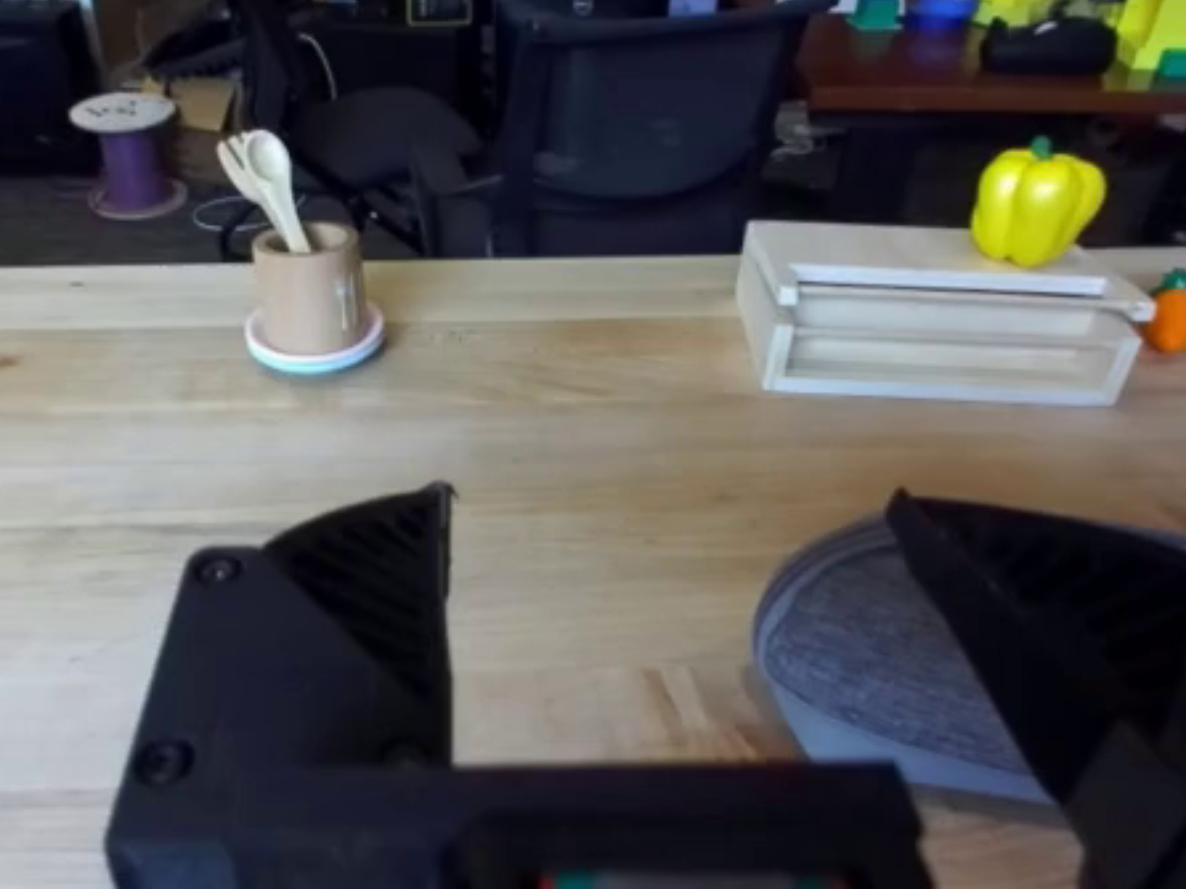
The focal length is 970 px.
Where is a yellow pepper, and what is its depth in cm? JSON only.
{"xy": [1033, 200], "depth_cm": 50.6}
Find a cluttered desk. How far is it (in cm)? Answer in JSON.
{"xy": [1001, 54], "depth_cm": 132.8}
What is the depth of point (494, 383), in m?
0.503
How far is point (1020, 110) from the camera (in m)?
1.297
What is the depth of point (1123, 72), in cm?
130.3
